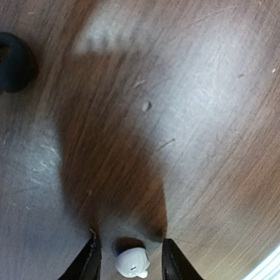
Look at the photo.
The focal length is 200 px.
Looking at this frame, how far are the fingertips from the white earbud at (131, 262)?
0.8 centimetres

